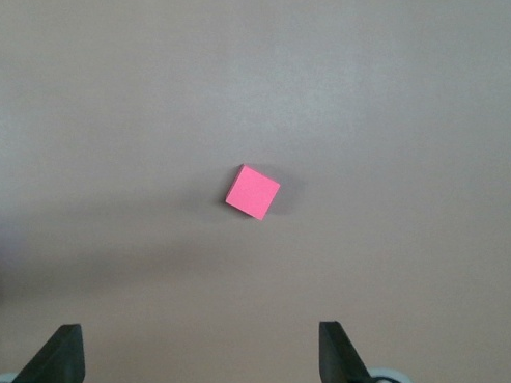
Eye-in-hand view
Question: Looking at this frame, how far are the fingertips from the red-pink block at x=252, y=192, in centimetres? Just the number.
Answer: 42.4

